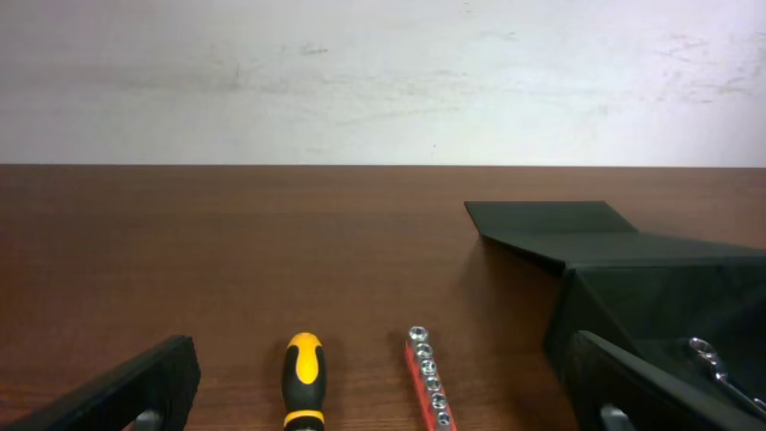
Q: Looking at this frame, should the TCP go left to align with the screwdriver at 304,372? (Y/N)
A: Y
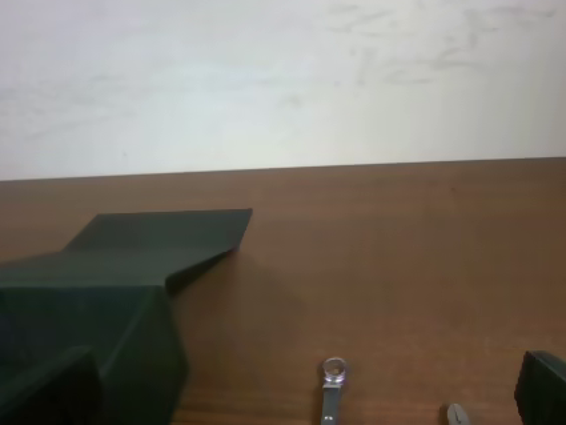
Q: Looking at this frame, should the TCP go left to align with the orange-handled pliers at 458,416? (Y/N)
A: N
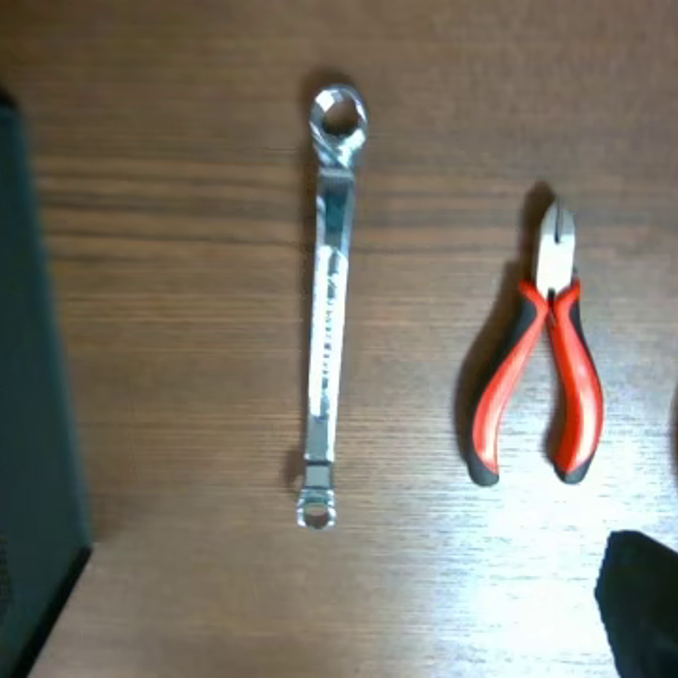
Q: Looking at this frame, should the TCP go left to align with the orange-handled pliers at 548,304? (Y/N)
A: N
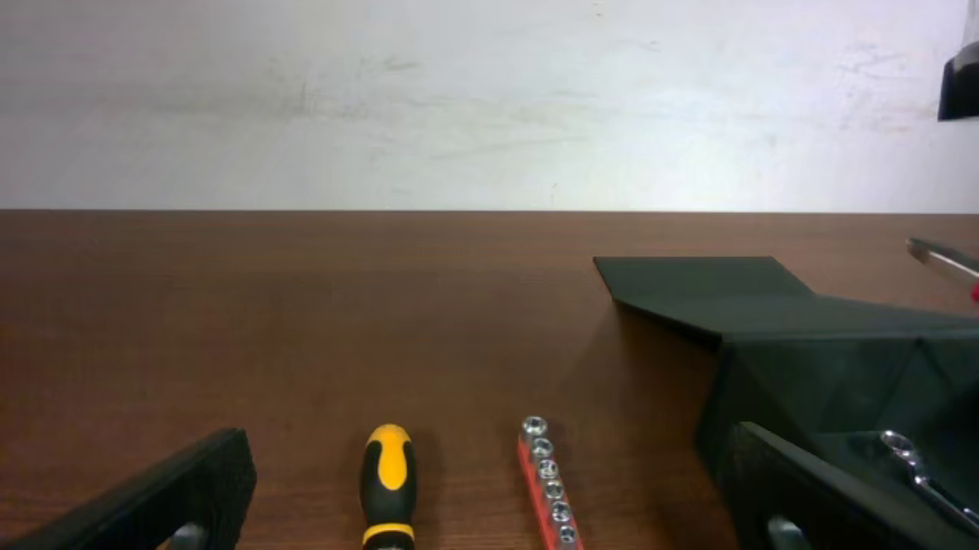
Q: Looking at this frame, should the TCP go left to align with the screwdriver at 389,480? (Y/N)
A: Y
